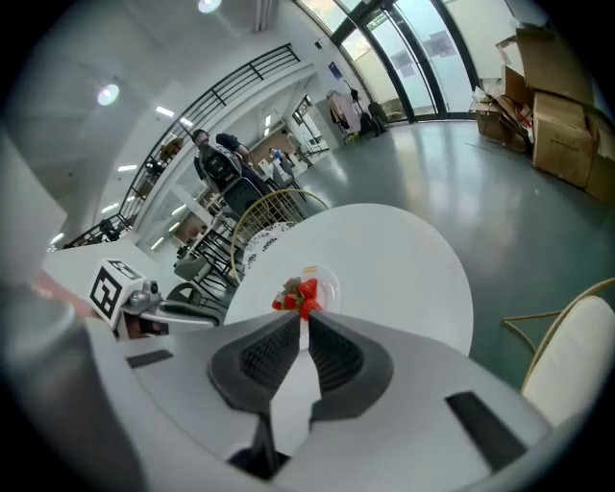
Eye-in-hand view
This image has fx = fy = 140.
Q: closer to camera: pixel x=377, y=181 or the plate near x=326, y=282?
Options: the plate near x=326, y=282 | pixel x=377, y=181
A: the plate near x=326, y=282
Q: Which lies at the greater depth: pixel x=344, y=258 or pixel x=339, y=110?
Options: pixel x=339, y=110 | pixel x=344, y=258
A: pixel x=339, y=110
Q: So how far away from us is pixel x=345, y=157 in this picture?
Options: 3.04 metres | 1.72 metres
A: 3.04 metres
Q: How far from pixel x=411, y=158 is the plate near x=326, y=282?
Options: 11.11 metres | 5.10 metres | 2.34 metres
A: 2.34 metres
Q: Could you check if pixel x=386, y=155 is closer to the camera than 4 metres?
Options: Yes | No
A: Yes
